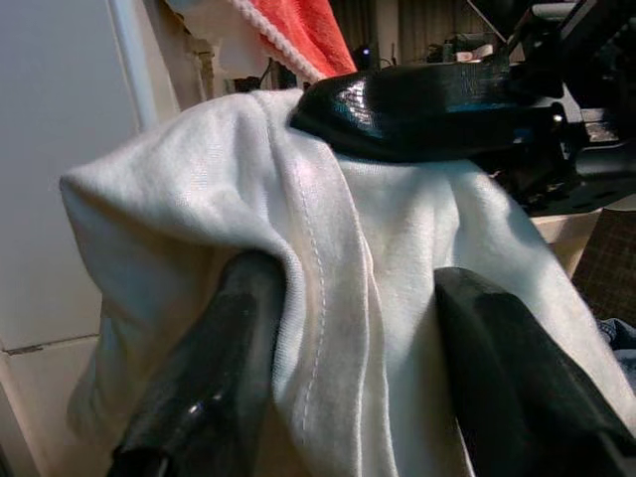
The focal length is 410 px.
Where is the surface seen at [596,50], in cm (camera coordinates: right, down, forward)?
(7.2, -4.9, 10.3)

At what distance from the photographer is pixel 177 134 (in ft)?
0.361

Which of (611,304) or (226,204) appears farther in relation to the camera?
(611,304)

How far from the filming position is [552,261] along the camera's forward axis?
0.111 metres

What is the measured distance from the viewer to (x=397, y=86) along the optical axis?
0.113 m

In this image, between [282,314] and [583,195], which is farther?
[583,195]

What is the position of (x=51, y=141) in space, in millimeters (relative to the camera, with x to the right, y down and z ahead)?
(-166, -60, 248)

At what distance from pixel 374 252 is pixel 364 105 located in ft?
0.142

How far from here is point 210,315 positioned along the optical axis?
0.236 feet

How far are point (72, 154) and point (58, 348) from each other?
13.9 centimetres

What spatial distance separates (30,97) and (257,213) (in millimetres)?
223

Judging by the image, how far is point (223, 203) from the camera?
0.324 ft

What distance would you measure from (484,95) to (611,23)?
0.032 m

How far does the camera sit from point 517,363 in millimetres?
62

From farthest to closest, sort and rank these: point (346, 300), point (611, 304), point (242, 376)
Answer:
point (611, 304), point (346, 300), point (242, 376)

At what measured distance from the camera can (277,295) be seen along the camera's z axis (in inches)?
3.39

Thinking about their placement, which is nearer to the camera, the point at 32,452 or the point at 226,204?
the point at 226,204

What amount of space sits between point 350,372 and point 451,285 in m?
0.030

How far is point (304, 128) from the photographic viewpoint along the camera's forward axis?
0.116 meters

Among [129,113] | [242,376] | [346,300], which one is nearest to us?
[242,376]

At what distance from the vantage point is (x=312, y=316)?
0.085 meters

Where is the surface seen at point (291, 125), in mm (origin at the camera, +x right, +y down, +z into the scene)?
(-8, -33, 117)

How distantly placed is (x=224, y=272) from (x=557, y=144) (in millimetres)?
95
